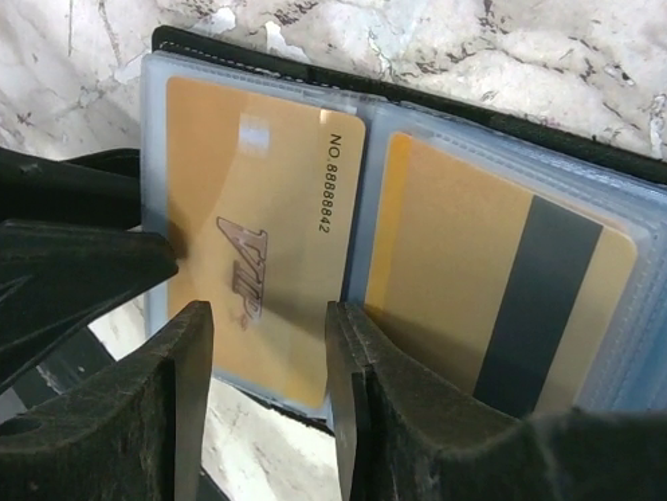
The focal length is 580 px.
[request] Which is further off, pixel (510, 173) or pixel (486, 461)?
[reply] pixel (510, 173)
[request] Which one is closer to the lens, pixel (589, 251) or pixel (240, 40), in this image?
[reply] pixel (589, 251)
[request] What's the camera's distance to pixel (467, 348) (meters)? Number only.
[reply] 0.124
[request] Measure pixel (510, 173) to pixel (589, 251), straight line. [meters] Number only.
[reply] 0.019
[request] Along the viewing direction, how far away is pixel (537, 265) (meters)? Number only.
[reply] 0.108
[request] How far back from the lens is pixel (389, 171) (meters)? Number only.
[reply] 0.124
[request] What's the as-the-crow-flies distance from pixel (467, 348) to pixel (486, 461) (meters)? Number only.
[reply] 0.081
